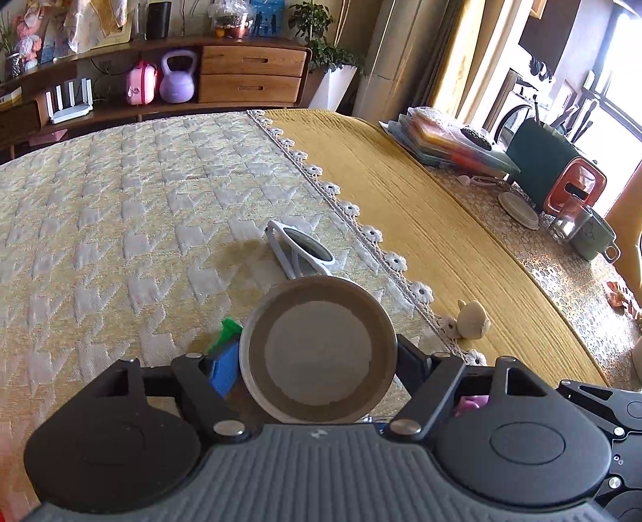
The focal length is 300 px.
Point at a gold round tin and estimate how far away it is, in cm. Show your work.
Pixel: (319, 351)
Edges: (239, 349), (397, 349)
Span in pixels = 397 - 239 = 158 px
Real span ~ 7.1 cm
Distance = focal length * real span / span in pixels = 300 * 7.1 / 158 = 13.5 cm
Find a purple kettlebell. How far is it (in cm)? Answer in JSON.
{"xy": [179, 78], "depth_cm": 106.6}
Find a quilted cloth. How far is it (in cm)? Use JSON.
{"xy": [120, 225], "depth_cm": 20.7}
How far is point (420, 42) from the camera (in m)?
1.187
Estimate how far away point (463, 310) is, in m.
0.202
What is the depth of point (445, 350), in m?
0.197
